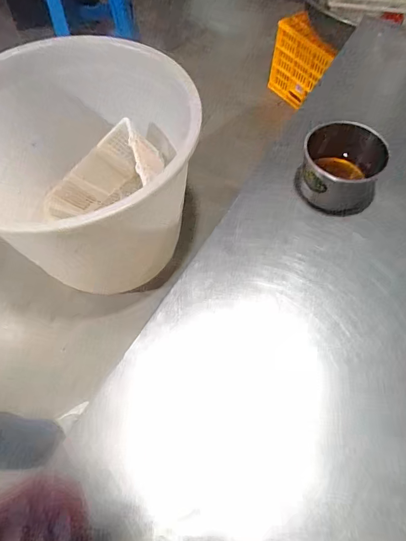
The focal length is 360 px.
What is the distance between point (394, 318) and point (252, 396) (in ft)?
0.771

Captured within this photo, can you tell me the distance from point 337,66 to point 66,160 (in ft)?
3.085

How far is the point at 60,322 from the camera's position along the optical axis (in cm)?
131.3

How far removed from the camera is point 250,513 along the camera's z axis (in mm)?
436

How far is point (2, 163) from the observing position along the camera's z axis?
1.234 meters

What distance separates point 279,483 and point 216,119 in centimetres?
188.4

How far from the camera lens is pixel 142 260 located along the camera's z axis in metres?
1.137

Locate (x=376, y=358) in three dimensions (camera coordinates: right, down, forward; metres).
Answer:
(0.238, 0.121, 0.494)

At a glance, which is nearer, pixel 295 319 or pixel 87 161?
pixel 295 319

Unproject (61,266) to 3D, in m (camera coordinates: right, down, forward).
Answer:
(-0.403, -0.011, 1.026)

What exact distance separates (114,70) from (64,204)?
0.508 metres

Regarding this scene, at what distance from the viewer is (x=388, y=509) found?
0.420m

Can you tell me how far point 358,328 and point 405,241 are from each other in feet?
0.625

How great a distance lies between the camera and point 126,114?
3.946ft

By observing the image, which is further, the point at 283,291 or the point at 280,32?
the point at 280,32

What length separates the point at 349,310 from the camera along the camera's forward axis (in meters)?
0.525

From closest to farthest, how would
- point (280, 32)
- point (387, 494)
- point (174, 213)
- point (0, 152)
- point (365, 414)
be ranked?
point (387, 494) < point (365, 414) < point (174, 213) < point (0, 152) < point (280, 32)

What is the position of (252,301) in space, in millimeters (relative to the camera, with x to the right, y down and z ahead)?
(73, 46, 538)

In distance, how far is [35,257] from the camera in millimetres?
1002

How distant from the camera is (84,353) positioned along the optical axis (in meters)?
1.226

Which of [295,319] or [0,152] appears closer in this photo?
[295,319]

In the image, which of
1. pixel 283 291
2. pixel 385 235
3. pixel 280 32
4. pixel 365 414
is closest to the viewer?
pixel 365 414

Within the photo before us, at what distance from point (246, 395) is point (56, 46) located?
111.4cm
